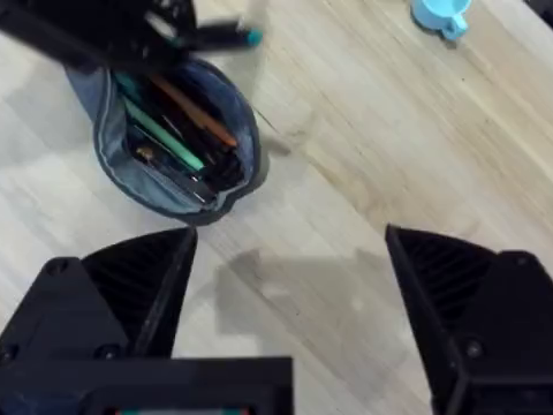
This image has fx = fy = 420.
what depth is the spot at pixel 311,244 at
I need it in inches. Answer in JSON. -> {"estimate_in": 17.3}
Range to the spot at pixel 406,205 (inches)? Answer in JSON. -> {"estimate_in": 17.6}
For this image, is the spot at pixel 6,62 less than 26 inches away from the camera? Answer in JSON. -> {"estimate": true}
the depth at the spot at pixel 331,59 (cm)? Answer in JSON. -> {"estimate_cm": 45.9}
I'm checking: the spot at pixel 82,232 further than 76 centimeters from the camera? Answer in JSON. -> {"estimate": false}
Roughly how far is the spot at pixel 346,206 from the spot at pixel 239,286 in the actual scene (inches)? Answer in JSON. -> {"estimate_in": 5.5}
